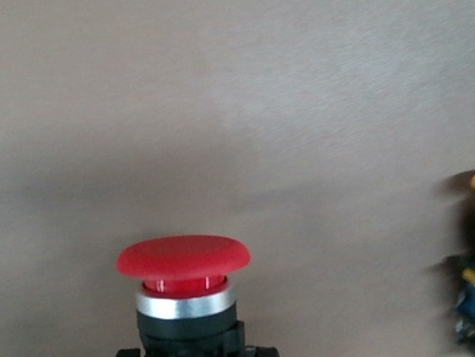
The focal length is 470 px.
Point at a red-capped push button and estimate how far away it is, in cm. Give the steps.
Position in the image: (186, 266)
Edge pixels: (116, 267), (244, 267)
Size in the image = 244 - 116 = 128 px
Real size ≈ 3.7 cm
Depth = focal length × real size / size in the image = 470 × 3.7 / 128 = 13.6 cm
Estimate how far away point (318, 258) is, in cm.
19.8
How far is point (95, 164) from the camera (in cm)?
19.0
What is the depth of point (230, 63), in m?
0.19
